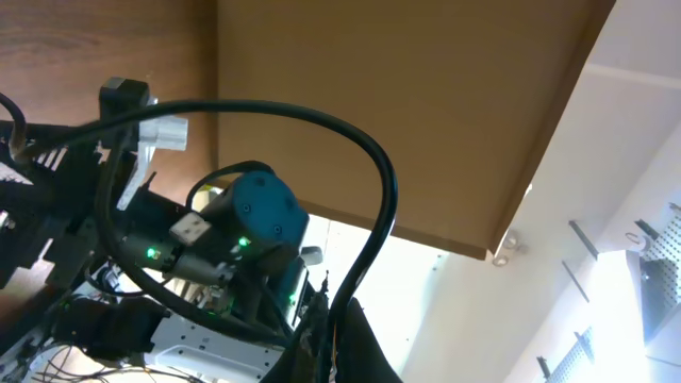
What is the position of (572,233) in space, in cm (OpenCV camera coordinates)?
(175.7, 31.5, 260.1)

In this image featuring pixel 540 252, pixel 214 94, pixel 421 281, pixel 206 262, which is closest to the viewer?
pixel 206 262

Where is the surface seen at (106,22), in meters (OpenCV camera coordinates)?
(-0.331, -0.239, 0.483)

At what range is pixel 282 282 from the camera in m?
0.30

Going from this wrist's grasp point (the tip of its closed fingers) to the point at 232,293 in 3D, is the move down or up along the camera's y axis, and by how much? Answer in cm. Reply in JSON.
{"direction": "down", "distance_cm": 5.1}

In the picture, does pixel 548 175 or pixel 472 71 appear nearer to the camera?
pixel 472 71

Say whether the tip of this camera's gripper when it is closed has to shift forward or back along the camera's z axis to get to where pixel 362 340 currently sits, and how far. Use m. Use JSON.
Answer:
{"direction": "back", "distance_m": 0.027}

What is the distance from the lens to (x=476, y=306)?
304.2cm

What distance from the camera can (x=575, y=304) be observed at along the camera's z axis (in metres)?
2.60

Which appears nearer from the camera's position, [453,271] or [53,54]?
[53,54]

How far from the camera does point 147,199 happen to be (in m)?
0.26

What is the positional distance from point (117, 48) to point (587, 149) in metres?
2.73

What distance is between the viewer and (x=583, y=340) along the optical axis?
7.890ft

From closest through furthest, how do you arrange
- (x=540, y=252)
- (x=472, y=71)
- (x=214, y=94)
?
(x=472, y=71)
(x=214, y=94)
(x=540, y=252)

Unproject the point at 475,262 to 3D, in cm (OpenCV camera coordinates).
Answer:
(111.6, 58.7, 288.2)

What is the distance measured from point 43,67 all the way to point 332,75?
530mm

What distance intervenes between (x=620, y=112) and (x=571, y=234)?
3.055ft

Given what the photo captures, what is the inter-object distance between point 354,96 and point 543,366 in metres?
2.96

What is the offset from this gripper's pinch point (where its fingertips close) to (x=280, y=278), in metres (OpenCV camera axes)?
(-0.053, 0.042, 0.210)

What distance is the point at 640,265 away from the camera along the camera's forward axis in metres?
2.10

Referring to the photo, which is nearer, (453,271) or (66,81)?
(66,81)

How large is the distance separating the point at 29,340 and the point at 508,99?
36.05 inches

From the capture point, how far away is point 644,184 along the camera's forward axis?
7.538 feet

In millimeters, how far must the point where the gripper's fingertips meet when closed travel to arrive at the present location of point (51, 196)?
198

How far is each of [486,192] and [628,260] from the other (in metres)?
1.96

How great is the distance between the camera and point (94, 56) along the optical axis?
475 mm

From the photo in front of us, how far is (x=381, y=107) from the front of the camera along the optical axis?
2.654 feet
